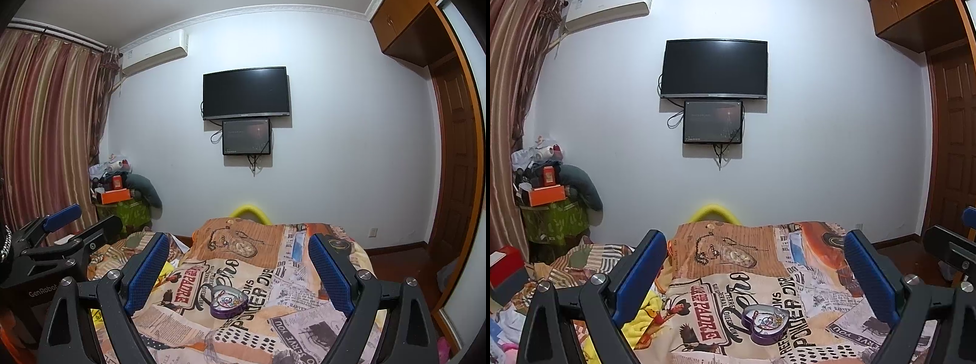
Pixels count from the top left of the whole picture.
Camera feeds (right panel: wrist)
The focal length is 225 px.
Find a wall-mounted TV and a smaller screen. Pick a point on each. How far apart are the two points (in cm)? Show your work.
Wall-mounted TV: pixel (714, 69), depth ~ 140.3 cm
Smaller screen: pixel (713, 121), depth ~ 144.3 cm
Gap across the image ~ 37.0 cm
Depth gap = 144.3 - 140.3 = 4.0 cm
Distance = sqrt(gap across the image**2 + depth gap**2) = sqrt(37.0**2 + 4.0**2) = 37.2 cm
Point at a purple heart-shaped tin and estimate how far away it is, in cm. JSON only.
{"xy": [765, 324], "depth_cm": 38.1}
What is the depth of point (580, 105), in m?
1.33
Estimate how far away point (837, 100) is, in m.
1.63
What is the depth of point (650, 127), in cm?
145.4
